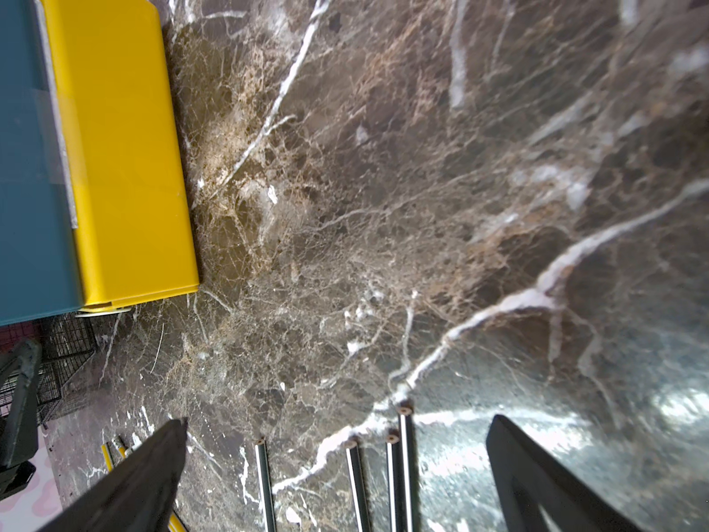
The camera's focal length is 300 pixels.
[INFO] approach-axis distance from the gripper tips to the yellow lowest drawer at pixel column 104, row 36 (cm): 17.3
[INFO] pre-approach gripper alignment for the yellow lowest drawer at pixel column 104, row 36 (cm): 15.0 left, then 12.7 up
